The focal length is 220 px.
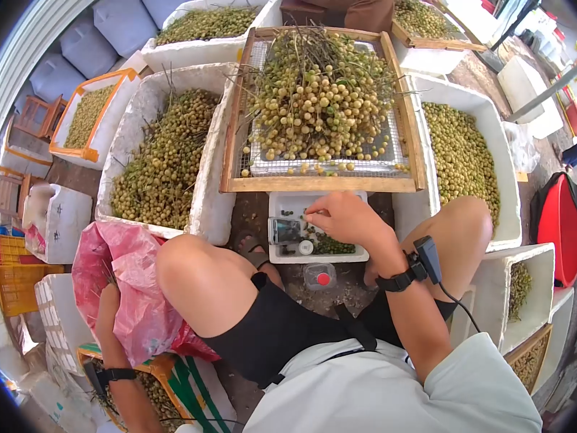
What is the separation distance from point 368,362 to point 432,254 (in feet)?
0.618

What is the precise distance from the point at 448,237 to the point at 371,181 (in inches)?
8.27

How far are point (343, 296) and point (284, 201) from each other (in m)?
0.405

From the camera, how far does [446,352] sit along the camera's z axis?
23.8cm

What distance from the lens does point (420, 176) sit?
1.447ft

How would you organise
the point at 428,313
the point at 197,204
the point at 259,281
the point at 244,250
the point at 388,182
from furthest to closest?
the point at 244,250 > the point at 197,204 > the point at 388,182 > the point at 259,281 > the point at 428,313

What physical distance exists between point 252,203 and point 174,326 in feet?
1.657

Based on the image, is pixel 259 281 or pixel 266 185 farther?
pixel 266 185

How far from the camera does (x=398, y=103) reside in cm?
49.5

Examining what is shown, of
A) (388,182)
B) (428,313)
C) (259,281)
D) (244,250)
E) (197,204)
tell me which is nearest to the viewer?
(428,313)

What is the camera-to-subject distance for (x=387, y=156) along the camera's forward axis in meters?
0.481

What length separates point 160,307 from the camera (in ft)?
1.252

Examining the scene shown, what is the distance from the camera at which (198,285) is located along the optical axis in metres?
0.279

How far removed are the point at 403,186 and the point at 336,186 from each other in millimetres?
157

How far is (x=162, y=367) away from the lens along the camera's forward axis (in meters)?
0.437

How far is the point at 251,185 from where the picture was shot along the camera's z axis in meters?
0.466

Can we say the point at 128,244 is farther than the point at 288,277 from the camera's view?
No

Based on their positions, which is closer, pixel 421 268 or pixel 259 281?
pixel 421 268

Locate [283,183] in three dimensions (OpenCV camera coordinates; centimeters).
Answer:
(-1.1, -6.8, 46.3)

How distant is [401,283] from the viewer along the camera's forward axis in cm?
27.4

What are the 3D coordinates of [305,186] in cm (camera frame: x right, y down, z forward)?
(3.6, -6.3, 45.9)

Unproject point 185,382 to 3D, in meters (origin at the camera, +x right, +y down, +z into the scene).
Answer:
(-0.318, 0.502, 0.477)

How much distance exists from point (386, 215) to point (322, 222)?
0.522 meters
